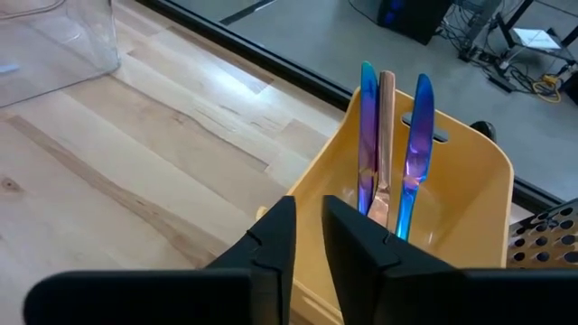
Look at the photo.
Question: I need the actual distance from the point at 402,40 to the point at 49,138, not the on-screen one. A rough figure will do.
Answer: 262 cm.

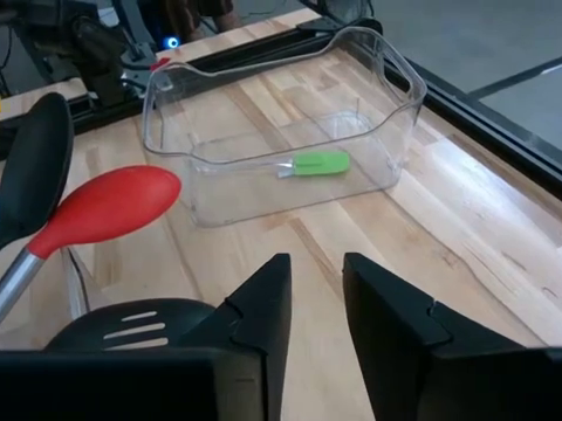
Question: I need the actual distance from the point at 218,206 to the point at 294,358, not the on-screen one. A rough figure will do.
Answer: 16 cm.

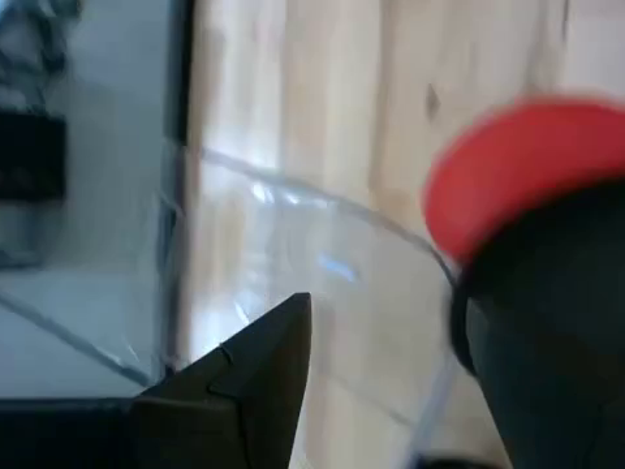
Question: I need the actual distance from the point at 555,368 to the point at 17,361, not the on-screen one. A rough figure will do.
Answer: 365 cm.

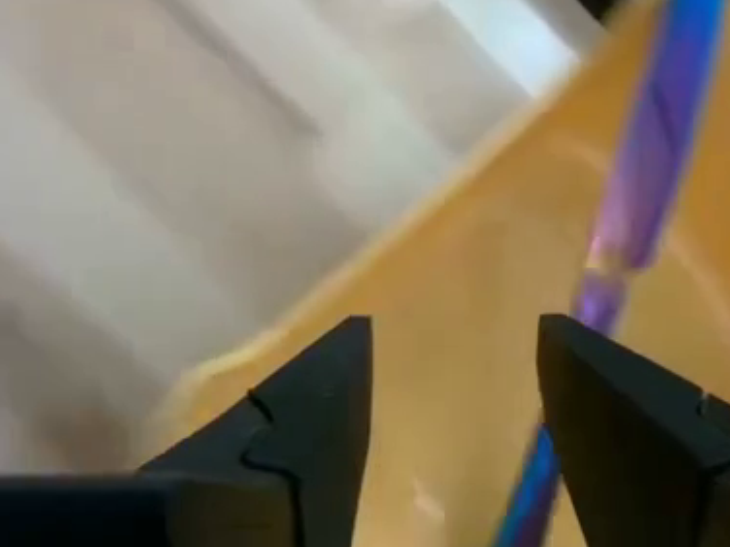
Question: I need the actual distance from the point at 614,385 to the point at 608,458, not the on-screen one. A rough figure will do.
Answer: 1 cm.

